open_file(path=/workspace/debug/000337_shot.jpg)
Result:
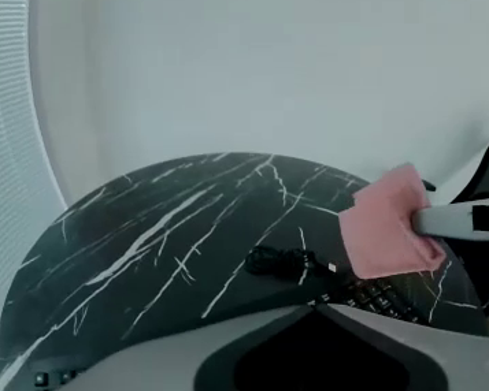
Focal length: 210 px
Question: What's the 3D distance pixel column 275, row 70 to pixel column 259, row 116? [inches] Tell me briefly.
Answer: Approximately 8 in.

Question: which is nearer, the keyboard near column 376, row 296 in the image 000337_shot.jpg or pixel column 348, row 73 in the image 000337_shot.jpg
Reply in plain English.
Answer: The keyboard near column 376, row 296 in the image 000337_shot.jpg, by the look of it.

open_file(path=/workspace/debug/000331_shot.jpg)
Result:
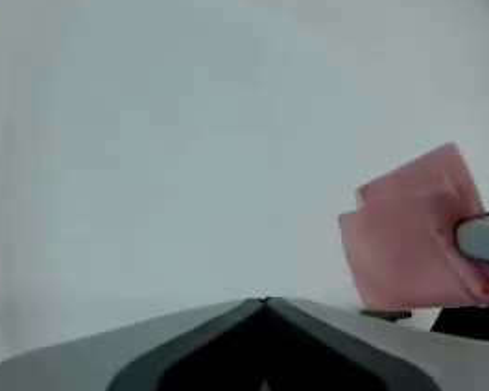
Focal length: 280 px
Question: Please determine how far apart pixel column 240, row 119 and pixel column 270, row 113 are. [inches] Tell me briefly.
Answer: It comes to 5 in.

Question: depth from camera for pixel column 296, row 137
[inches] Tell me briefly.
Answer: That's 42 in.

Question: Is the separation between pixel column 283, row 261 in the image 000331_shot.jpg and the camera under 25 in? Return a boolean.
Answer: False

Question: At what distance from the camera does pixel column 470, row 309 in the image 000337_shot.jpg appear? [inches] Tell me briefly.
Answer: Approximately 6 in.

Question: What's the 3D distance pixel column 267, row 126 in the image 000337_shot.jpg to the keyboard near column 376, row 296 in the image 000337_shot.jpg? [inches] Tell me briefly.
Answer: It's about 30 in.

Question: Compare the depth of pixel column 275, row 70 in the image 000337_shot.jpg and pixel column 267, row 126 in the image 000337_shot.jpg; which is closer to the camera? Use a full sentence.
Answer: Pixel column 275, row 70 in the image 000337_shot.jpg is nearer the lens.

